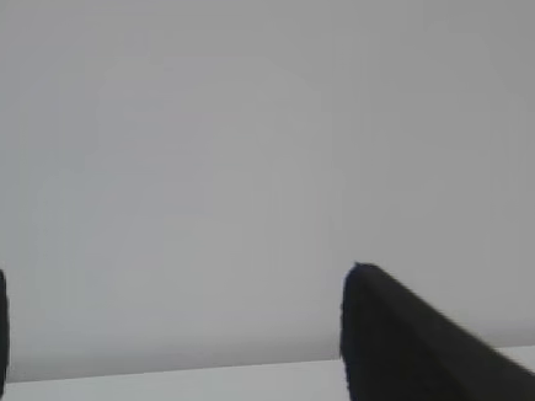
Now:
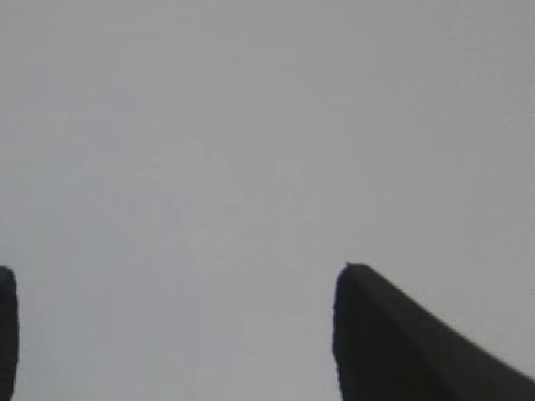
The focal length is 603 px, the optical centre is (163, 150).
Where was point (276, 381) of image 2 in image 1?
[170, 272]
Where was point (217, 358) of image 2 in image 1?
[103, 237]
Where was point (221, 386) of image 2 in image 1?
[104, 271]
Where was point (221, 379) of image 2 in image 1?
[105, 263]
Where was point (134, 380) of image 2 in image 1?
out of view
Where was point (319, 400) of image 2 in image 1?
[215, 297]
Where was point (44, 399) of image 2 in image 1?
out of view
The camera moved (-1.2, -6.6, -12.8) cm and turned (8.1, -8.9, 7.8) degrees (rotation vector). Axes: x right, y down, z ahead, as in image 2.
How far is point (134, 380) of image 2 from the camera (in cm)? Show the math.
Match in image 1: out of view, so can't triangulate
Estimated depth ≈ 58.6 cm
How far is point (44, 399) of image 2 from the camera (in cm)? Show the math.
Match in image 1: out of view, so can't triangulate
Estimated depth ≈ 58.6 cm
